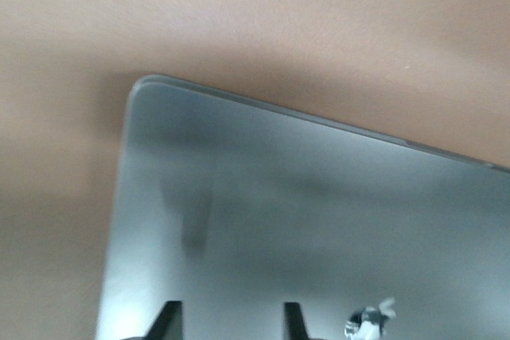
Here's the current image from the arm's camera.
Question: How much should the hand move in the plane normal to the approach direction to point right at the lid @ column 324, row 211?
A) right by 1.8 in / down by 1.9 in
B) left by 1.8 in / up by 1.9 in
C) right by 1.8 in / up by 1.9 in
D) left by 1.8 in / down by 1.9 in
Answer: C) right by 1.8 in / up by 1.9 in

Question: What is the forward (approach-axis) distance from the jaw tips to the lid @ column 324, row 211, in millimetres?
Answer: 23 mm

